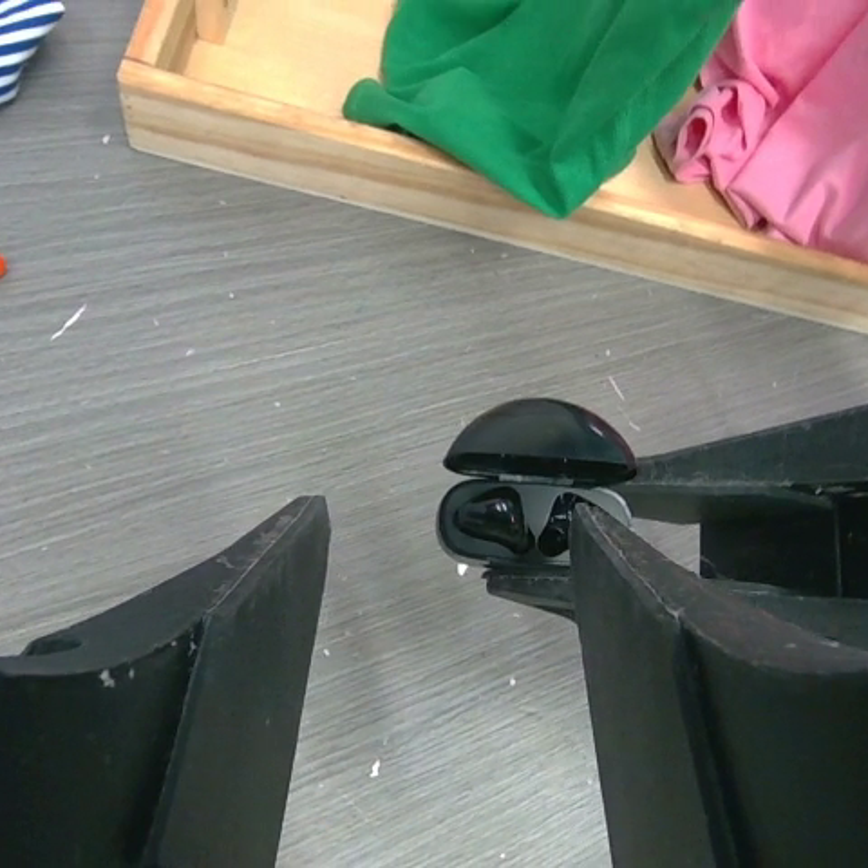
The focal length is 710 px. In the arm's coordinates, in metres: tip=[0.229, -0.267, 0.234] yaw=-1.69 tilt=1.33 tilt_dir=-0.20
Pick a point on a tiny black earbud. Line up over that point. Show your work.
Tiny black earbud: pixel (494, 516)
Spot straight below the gripper: (319, 655)
Error right in the image ≈ 0.016 m
Error up in the image ≈ 0.006 m
Image right, in the arm's axes = (cos(yaw), sin(yaw)) = (cos(-1.69), sin(-1.69)) = (-0.119, -0.993)
Image up, in the arm's axes = (-sin(yaw), cos(yaw)) = (0.993, -0.119)
Move = error right × image right + error up × image up = 0.016 × (-0.119, -0.993) + 0.006 × (0.993, -0.119) = (0.004, -0.017) m
Goal = tip + move = (0.229, -0.267) + (0.004, -0.017) = (0.233, -0.284) m
Length of the move = √(0.004² + (-0.017)²) = 0.017 m
Lined up already (within 0.02 m)? 0.017 < 0.02, so yes
